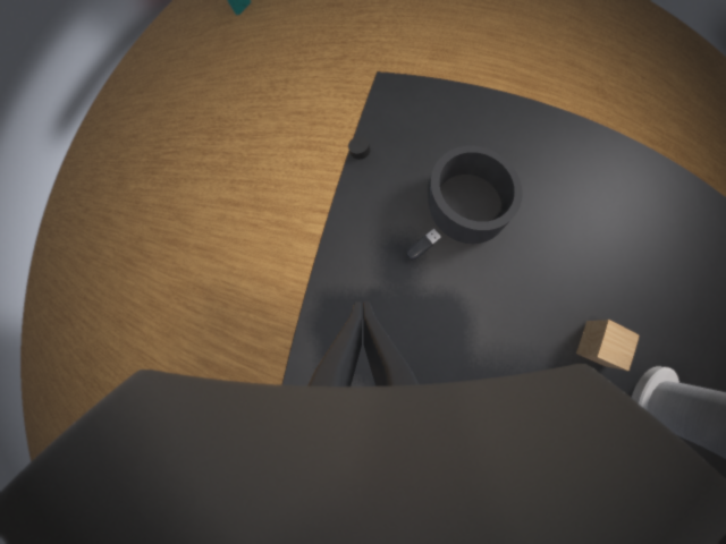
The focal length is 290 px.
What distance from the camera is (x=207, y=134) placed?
5.163 ft

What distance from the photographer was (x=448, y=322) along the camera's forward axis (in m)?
0.289

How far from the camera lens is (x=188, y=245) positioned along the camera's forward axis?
1.435 m

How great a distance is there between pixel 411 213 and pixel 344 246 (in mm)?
82

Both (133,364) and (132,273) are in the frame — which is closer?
(133,364)

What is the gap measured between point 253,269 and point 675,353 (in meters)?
1.462

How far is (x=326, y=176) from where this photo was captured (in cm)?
135.4

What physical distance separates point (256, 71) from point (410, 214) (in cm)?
201.1

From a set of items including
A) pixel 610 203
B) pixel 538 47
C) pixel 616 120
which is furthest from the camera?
pixel 538 47

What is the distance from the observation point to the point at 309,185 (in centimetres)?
136.1

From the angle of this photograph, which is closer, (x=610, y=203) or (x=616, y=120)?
(x=610, y=203)

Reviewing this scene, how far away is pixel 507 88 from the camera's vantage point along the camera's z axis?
128.4 centimetres

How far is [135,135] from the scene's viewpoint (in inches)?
70.11

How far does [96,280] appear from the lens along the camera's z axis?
5.172 feet

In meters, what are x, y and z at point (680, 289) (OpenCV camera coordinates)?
(0.436, 0.024, 0.234)

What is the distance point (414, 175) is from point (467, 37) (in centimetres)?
187.1

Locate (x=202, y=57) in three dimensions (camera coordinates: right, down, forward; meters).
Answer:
(-1.405, -1.882, 1.817)
